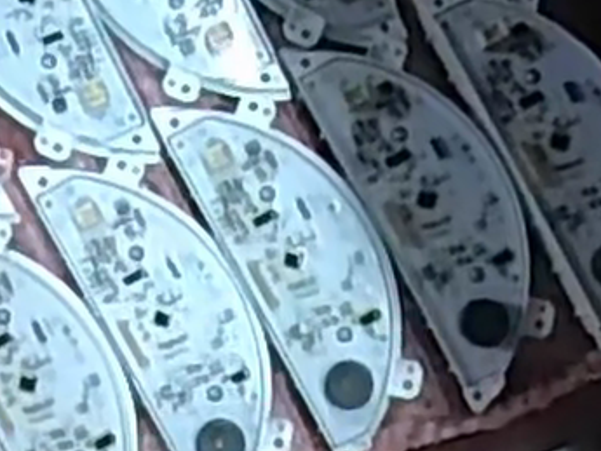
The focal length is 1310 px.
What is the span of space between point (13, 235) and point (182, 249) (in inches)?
3.12

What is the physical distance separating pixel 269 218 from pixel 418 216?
0.069 metres

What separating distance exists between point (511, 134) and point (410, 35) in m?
0.066

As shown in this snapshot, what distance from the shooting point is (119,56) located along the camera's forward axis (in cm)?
60.7

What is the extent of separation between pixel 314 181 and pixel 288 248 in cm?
3.3

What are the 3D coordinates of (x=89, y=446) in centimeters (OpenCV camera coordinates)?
(-9.5, 10.0, 58.6)

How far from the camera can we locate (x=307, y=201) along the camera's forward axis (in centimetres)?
60.2

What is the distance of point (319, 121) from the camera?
0.607m

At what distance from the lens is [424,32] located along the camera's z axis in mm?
614

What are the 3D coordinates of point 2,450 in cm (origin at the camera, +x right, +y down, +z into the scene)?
(-13.5, 10.2, 58.4)

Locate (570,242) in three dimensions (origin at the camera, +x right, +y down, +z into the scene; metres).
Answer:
(0.121, 0.008, 0.599)

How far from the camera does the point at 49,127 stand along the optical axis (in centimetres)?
59.2

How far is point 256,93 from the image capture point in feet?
1.982

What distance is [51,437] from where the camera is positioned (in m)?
0.585

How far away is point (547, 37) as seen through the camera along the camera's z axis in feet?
2.007

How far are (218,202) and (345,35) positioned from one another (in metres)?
0.097

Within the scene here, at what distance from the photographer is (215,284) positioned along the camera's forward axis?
0.595 m

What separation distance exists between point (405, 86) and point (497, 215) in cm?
7.3
